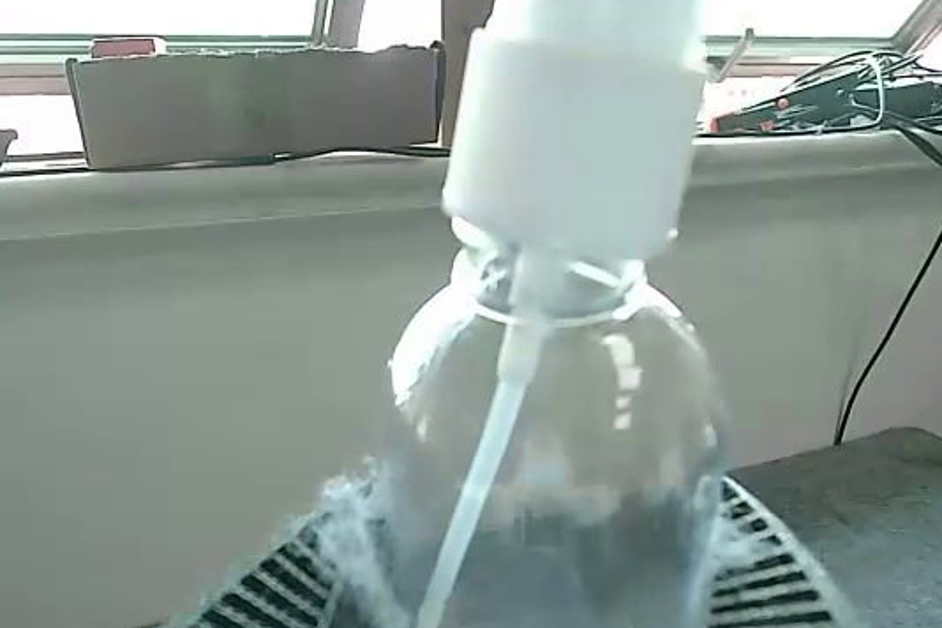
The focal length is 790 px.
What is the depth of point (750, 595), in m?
0.097
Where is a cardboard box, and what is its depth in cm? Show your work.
Pixel: (209, 106)
Edge pixels: (77, 115), (440, 92)
Span in pixels = √((440 - 77)² + (115 - 92)²) = 364 px
Actual span ≈ 17.9 cm
Depth = focal length · actual span / span in pixels = 790 · 17.9 / 364 = 38.8 cm
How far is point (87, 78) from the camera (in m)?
0.373
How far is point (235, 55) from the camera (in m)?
0.386
